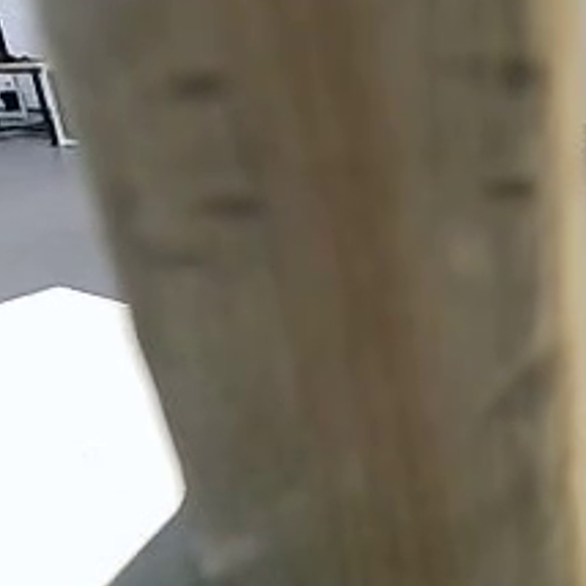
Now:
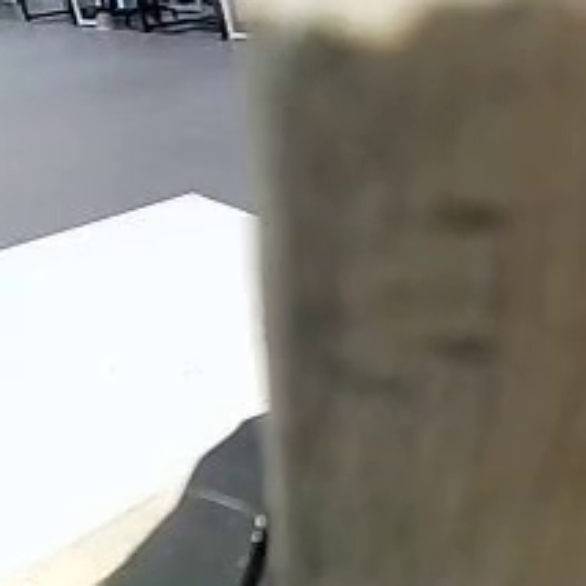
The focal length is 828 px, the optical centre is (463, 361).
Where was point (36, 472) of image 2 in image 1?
out of view
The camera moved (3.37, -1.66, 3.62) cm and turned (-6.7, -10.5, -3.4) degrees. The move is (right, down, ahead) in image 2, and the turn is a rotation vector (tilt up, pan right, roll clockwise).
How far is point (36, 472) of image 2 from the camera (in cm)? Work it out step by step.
Same point in image 1: out of view, so can't triangulate
Estimated depth ≈ 40.3 cm
